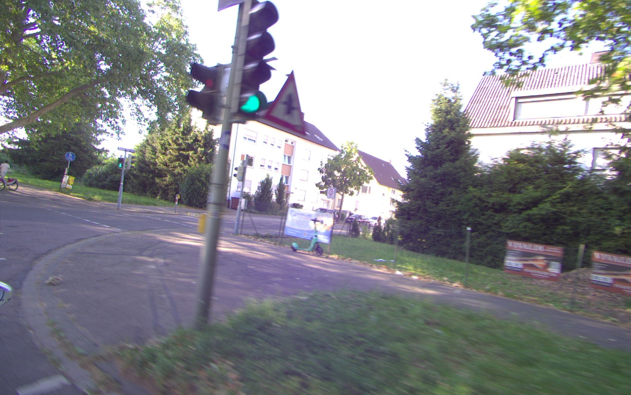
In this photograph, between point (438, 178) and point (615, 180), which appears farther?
point (438, 178)

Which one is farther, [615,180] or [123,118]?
[123,118]

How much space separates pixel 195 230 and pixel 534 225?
14277 millimetres

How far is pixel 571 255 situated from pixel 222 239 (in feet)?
48.5

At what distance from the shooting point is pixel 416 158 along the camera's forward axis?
1786cm

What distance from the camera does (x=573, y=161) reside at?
13.8 metres

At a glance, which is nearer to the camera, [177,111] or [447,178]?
[447,178]

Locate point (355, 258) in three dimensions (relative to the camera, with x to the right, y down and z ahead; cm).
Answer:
(140, 182, 1187)

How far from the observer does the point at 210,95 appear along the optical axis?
11.1ft

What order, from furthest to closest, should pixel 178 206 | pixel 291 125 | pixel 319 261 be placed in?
pixel 178 206, pixel 319 261, pixel 291 125

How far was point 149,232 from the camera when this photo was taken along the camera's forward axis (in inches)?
456

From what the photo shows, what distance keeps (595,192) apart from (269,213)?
27822mm

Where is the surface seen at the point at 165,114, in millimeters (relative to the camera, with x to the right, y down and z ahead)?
(-10562, -6139, 22560)

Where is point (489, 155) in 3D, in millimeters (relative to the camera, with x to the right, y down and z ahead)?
(10003, -2826, 18801)

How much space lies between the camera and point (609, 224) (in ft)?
39.9

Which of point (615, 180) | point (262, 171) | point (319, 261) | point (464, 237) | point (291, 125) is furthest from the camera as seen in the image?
point (262, 171)

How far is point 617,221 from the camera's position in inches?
467

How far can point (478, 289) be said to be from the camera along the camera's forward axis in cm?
881

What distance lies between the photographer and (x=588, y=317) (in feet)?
24.7

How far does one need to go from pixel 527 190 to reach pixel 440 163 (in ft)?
13.2

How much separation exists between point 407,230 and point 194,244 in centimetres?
1118

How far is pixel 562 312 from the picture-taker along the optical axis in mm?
7487

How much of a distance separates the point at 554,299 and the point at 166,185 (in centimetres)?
3195
